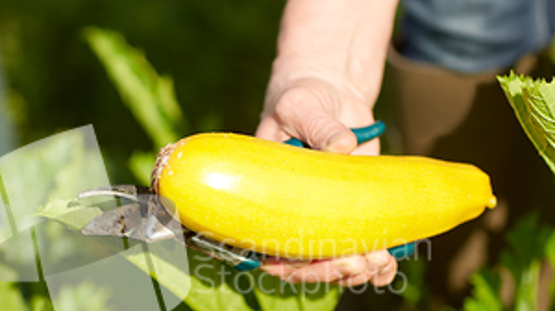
Prompt: For my lab report, what is the width of the yellow squash at pixel (x=313, y=197)?
Response: approx. 0.06 m

Prompt: How much does the pruning shears at pixel (x=167, y=223) measure along its longest side?
Response: approx. 0.19 m

Prompt: Tell me the distance from the viewpoint to the pruning shears at pixel (x=167, y=223).
Response: approx. 0.70 m

Prompt: Tell me the actual length of the yellow squash at pixel (x=313, y=197).
Response: approx. 0.19 m

